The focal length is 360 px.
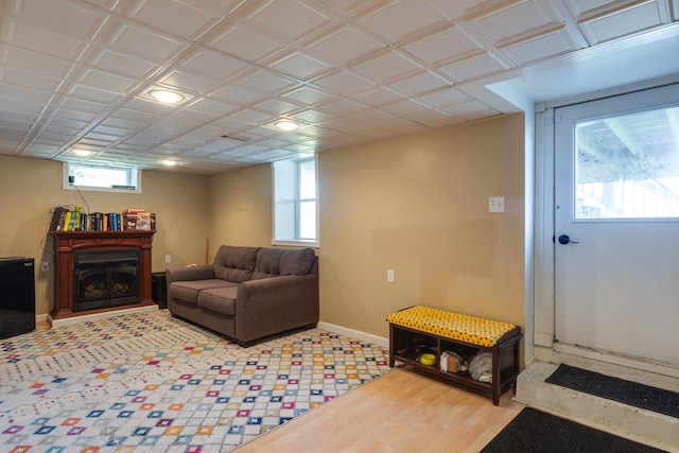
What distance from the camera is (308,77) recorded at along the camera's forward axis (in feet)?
7.01

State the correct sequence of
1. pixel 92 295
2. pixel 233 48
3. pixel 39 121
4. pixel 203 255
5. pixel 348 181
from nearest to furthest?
1. pixel 233 48
2. pixel 39 121
3. pixel 348 181
4. pixel 92 295
5. pixel 203 255

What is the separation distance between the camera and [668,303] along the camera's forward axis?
2412mm

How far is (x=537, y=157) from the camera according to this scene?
2914 mm

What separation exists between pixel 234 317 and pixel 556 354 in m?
2.87

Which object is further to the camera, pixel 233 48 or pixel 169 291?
pixel 169 291

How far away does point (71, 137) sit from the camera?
138 inches

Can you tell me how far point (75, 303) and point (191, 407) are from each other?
319cm

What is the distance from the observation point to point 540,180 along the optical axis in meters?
2.89

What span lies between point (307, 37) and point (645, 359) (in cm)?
301

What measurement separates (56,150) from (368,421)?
4.35m

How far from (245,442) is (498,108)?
9.13 ft

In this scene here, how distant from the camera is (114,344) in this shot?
3.73 metres

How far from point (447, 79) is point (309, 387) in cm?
234

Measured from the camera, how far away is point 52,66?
77.3 inches

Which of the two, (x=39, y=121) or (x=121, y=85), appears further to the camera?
(x=39, y=121)

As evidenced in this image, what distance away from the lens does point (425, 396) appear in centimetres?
263

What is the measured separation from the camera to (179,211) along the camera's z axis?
588 centimetres

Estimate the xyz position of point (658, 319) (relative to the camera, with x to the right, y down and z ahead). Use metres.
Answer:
(2.16, 0.63, 2.45)

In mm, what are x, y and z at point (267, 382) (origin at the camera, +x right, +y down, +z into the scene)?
(-559, 1218, 2826)

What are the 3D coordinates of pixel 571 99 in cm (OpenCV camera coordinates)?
(177, -97, 277)

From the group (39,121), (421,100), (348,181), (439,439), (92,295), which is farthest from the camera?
(92,295)

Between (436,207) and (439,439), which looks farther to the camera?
(436,207)
